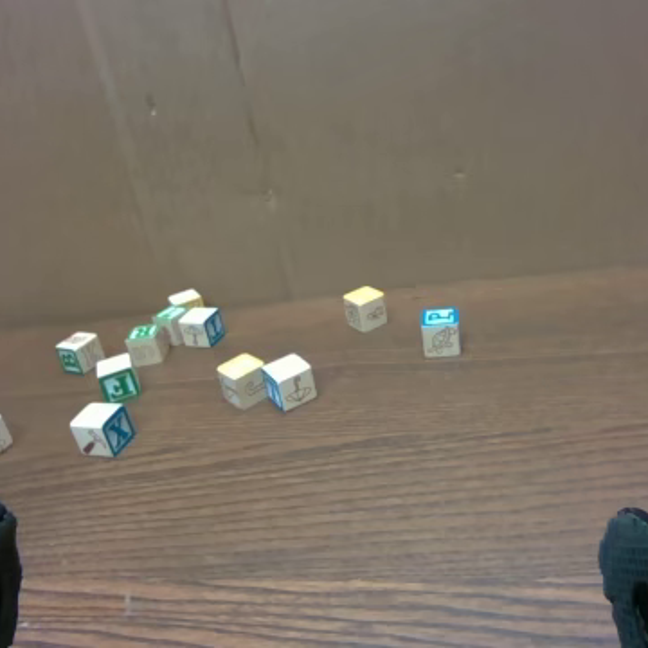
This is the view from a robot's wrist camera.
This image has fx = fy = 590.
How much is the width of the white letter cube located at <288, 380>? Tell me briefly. About 3.6 cm, judging by the image.
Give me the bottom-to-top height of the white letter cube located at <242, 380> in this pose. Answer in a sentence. Its top is 3.1 cm up.
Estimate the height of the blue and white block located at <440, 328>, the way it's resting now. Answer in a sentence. Its top is 3.3 cm up.
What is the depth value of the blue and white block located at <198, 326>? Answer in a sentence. That's 57.2 cm.
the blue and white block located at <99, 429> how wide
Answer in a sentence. It measures about 4.7 cm.
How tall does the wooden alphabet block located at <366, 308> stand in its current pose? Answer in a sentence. It's 3.2 cm tall.
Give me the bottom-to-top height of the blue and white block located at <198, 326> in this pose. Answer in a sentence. Its top is 3.3 cm up.
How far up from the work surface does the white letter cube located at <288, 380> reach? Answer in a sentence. Its top is 3.1 cm up.
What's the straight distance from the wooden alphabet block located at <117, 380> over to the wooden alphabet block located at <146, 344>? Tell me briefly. Somewhere around 6.2 cm.
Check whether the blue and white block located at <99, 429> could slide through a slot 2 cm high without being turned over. no
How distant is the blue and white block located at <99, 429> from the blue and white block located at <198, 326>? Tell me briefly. approx 16.6 cm
